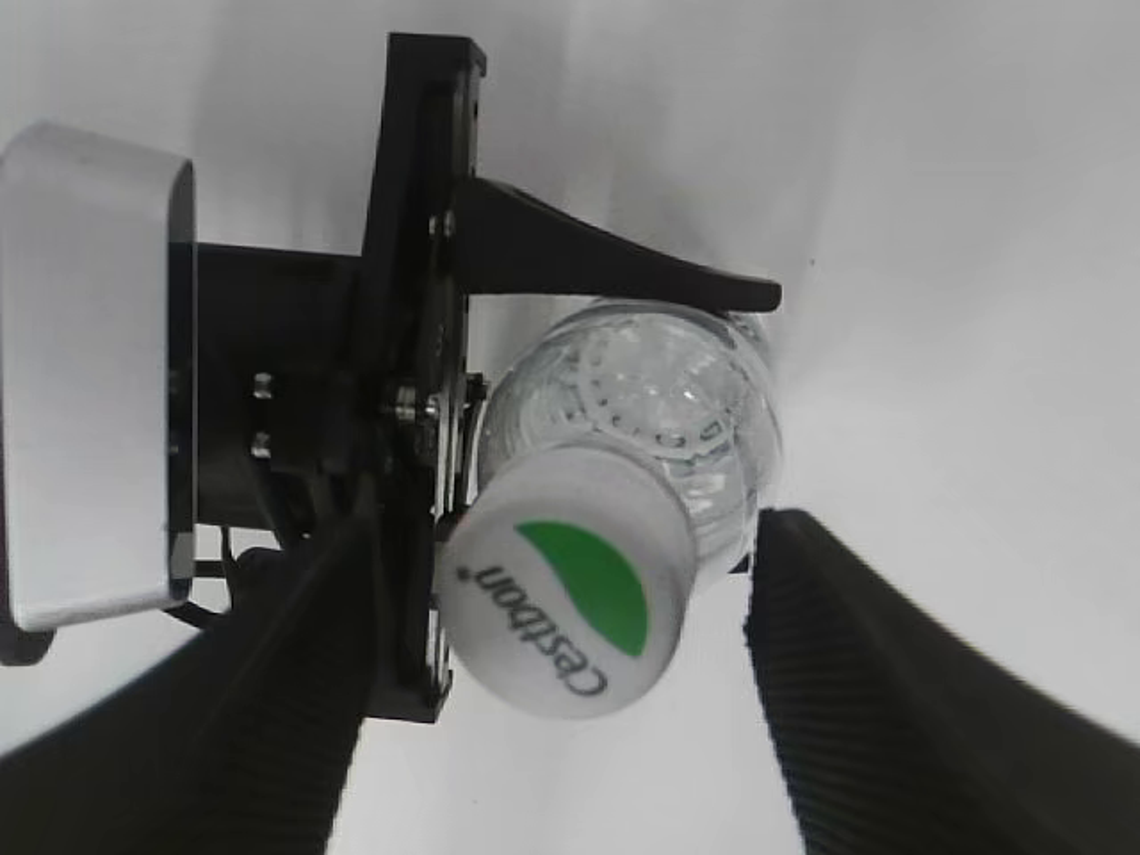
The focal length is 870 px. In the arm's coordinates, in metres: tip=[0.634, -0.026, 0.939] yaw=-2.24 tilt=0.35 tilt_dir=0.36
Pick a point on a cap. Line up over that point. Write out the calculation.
Cap: pixel (567, 604)
Spot straight below the gripper: (566, 578)
Error right in the image ≈ 0.004 m
Error up in the image ≈ 0.005 m, after correcting for the viewing angle (in raw pixels, the point is below the landing spot)
Image right, in the arm's axes = (cos(yaw), sin(yaw)) = (cos(-2.24), sin(-2.24)) = (-0.620, -0.784)
Image up, in the arm's axes = (-sin(yaw), cos(yaw)) = (0.784, -0.620)
Move = error right × image right + error up × image up = 0.004 × (-0.620, -0.784) + 0.005 × (0.784, -0.620) = (0.001, -0.006) m
New position = tip + move = (0.634, -0.026) + (0.001, -0.006) = (0.635, -0.032) m
Length of the move = √(0.001² + (-0.006)²) = 0.006 m
Lined up already (within 0.02 m)? 0.006 < 0.02, so yes
